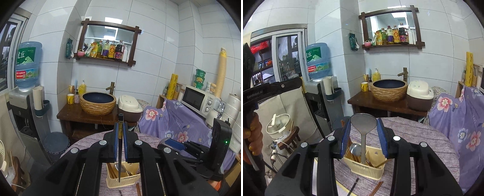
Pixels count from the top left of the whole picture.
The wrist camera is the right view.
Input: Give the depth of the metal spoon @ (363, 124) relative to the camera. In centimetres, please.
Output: Relative to the camera, the metal spoon @ (363, 124) sits at a depth of 12.0 cm.
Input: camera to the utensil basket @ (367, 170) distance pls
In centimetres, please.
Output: Relative to the camera, the utensil basket @ (367, 170) sits at a depth of 21.7 cm.
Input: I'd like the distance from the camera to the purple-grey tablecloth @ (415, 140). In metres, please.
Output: The purple-grey tablecloth @ (415, 140) has a depth from the camera of 0.398 m.
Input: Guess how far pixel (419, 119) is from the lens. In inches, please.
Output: The camera sees pixel (419, 119) at a depth of 26.7 in.
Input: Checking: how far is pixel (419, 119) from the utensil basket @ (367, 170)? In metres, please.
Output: Going straight from pixel (419, 119) to the utensil basket @ (367, 170) covers 0.654 m.
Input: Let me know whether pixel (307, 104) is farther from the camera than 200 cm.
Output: nope
